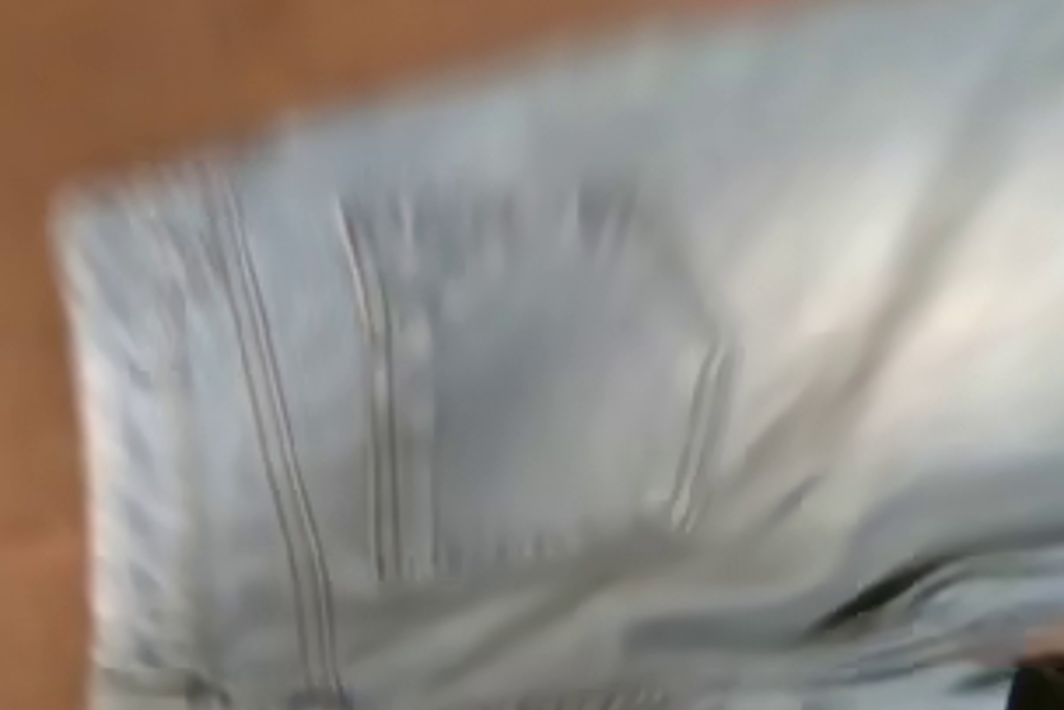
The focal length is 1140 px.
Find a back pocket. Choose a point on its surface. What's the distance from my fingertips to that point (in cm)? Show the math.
Where the fingertips would meet: pixel (459, 695), depth ≈ 9.5 cm
Back pocket: pixel (547, 355), depth ≈ 39.6 cm
Ahead = object depth − fingertip depth = 39.6 − 9.5 = 30.1 cm
Right of the fingertips ≈ 2.8 cm
Down from the fingertips ≈ -1.2 cm
Distance = √(ahead² + right² + down²) = √(30.1² + 2.8² + (-1.2)²) = 30.3 cm
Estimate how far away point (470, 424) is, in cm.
39.6
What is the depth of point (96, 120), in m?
0.43
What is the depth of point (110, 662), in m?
0.40
